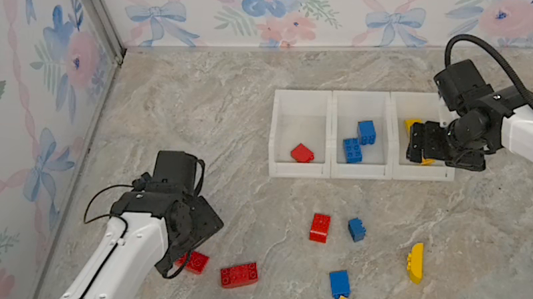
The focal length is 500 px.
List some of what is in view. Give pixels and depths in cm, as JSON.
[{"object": "blue lego brick", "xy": [341, 282], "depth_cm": 87.3}, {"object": "small blue lego brick", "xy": [356, 228], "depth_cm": 92.8}, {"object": "yellow curved lego brick", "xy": [416, 257], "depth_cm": 87.6}, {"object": "red square lego brick", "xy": [320, 222], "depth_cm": 93.1}]
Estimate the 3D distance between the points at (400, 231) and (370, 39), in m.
0.505
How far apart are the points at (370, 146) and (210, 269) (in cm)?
39.7
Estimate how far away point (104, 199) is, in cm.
97.8
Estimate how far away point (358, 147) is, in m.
1.039
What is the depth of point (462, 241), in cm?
92.7
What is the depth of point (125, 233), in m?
0.557
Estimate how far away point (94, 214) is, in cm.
95.8
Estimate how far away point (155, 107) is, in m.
1.120
